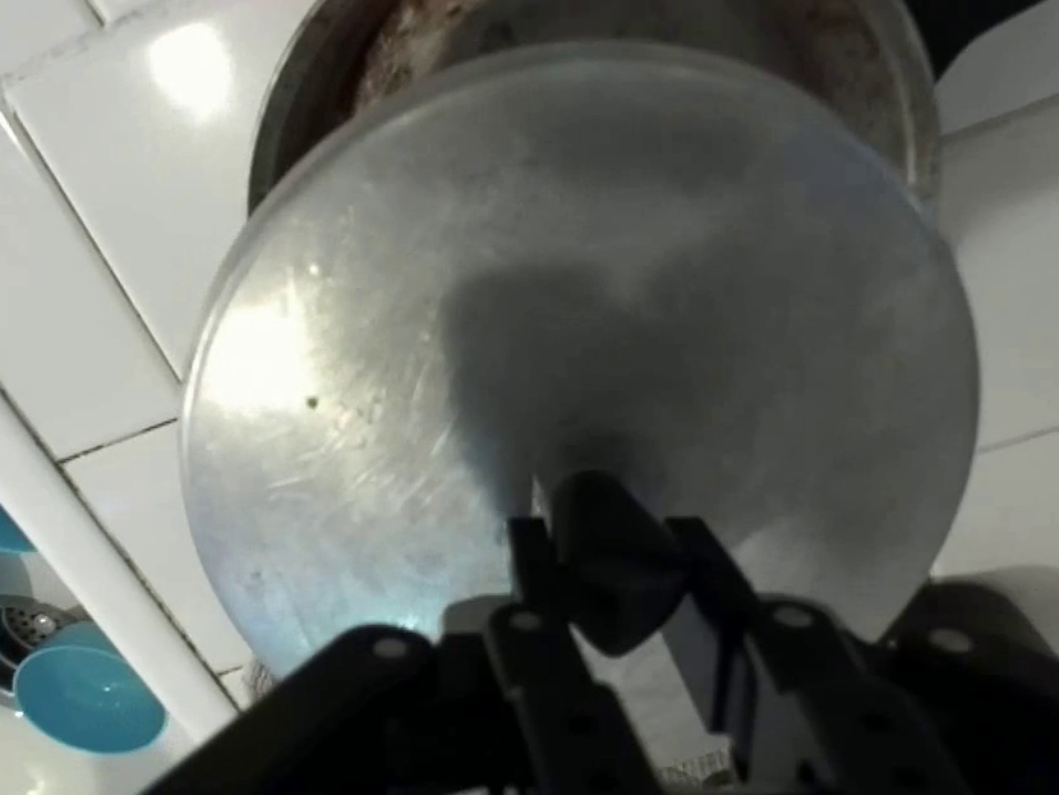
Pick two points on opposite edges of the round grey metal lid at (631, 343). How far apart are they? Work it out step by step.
Physical size ~ 13.7 cm
Endpoints: (195, 373), (969, 321)
Size in the image = sqrt((969 - 195)**2 + (373 - 321)**2) = 776 px
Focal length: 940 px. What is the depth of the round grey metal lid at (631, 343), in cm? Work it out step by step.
Depth = focal length * physical size / size in the image = 940 * 13.7 / 776 = 16.6 cm
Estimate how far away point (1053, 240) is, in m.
0.28
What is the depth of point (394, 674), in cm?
11.3
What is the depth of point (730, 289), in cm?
15.9
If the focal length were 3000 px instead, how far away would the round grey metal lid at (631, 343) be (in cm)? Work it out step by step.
Depth = focal length * physical size / size in the image = 3000 * 13.7 / 776 = 53.0 cm
